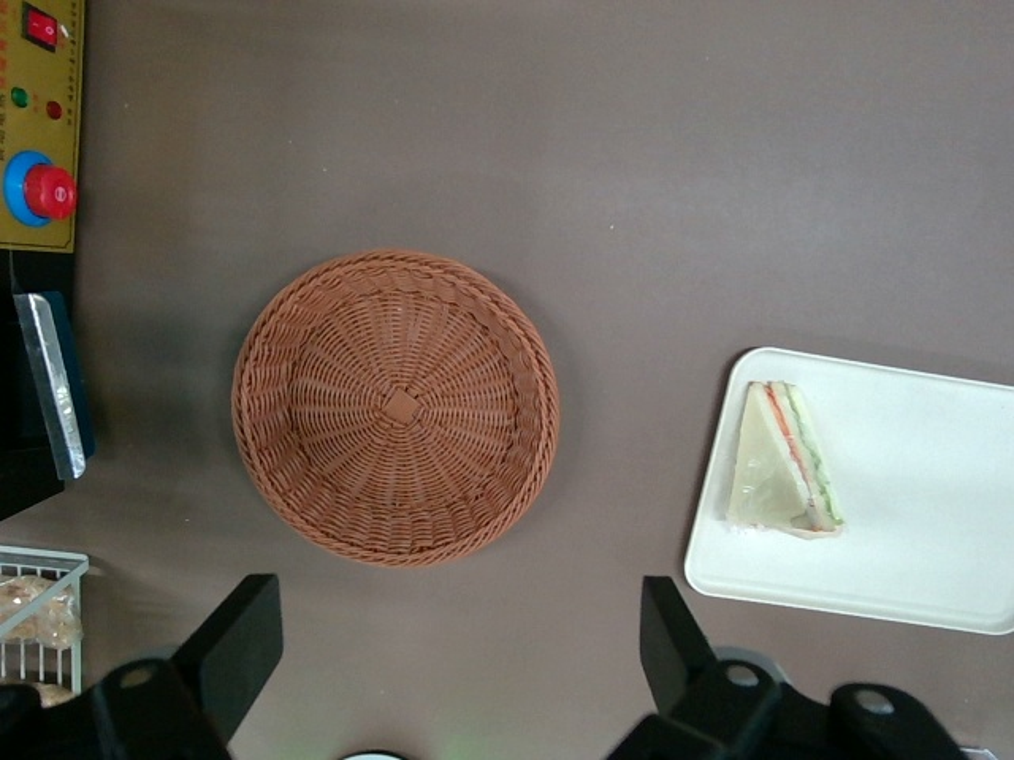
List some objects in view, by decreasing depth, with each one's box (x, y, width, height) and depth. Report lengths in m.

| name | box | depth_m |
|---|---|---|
| white wire basket | [0, 545, 89, 149] | 0.634 |
| white rectangular tray | [684, 348, 330, 287] | 0.619 |
| plastic-wrapped bread | [0, 575, 82, 74] | 0.603 |
| brown wicker basket | [233, 250, 326, 317] | 0.588 |
| wrapped sandwich | [727, 382, 117, 156] | 0.576 |
| black and yellow machine | [0, 0, 93, 518] | 0.540 |

